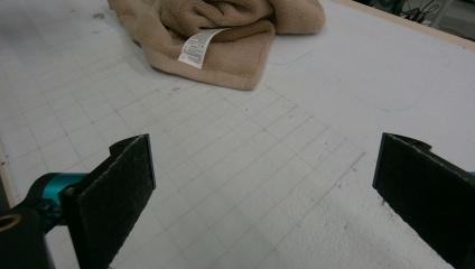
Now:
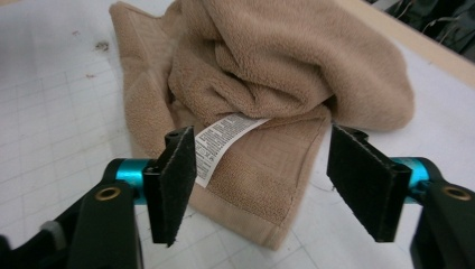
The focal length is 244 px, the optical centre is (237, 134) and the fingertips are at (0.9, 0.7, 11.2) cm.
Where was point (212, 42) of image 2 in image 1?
out of view
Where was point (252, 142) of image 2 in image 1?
[226, 47]
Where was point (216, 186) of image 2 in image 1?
[208, 65]
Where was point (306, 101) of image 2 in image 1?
[255, 9]
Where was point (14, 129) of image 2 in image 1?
[48, 64]
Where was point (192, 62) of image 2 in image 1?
out of view
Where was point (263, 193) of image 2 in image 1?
[239, 63]
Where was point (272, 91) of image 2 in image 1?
[233, 6]
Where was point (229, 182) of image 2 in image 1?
[215, 61]
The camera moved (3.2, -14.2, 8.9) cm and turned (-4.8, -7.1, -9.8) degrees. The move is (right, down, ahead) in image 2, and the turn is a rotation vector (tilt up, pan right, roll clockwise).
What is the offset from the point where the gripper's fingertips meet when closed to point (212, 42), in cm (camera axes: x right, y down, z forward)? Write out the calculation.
Match in image 1: out of view, so can't triangulate
Depth by eye ≈ 21.1 cm
Right of the camera = (x − centre x) × depth / focal length = (212 − 237) × 21.1 / 244 = -2.2 cm
Down from the camera = (y − centre y) × depth / focal length = (42 − 134) × 21.1 / 244 = -8.0 cm
From the fingertips = (right, down, depth) − fingertips = (-2.2, -8.0, 21.1) − (0.9, 0.7, 11.2) = (-3.1, -8.7, 9.9) cm
Between the fingers? no
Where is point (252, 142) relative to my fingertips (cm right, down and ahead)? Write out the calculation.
Match in image 1: (226, 47)
Lens distortion: small
Corrected for the turn = (226, 47) rotated by (4.8, 7.1, 9.8) degrees = (274, 25)
Shift in y = 25 − 142 = -117 px
Pixels from centre = 25 − 134 = -109 px
Depth = (focal length × move down − pixels from centre × move ahead) / shift = (244 × (-14.2) − (-109) × 8.9) / (-117) = (-3464.8 − (-970.1)) / (-117) = -2494.7 / (-117) = 21.3 cm
Right of the camera = (x − centre x) × depth / focal length = (252 − 237) × 21.3 / 244 = 1.3 cm
Down from the camera = (y − centre y) × depth / focal length = (142 − 134) × 21.3 / 244 = 0.7 cm
From the fingertips = (right, down, depth) − fingertips = (1.3, 0.7, 21.3) − (0.9, 0.7, 11.2) = (0.4, 0.0, 10.1) cm
Between the fingers? no
